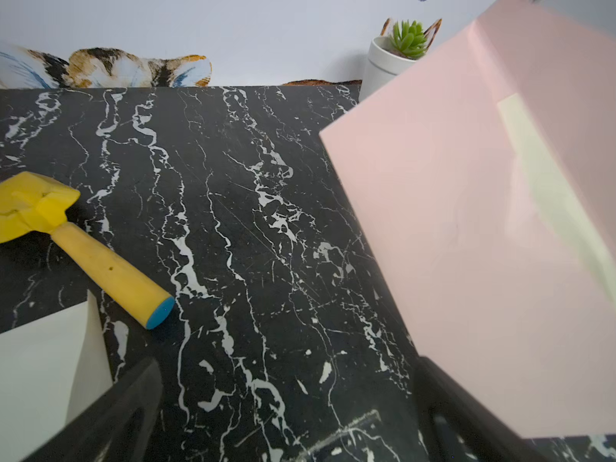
1. Measure how far the yellow toy trowel sits above or below the gripper's centerline in the wrist view.
Up: 1.1 centimeters
2. I need to center on the yellow toy trowel. Shift left or right?
(1) left (2) right
1
3. how much further forward from the jaw tips to the yellow toy trowel
(1) 18.9 centimeters (2) 12.0 centimeters (3) 4.8 centimeters (4) 7.6 centimeters
2
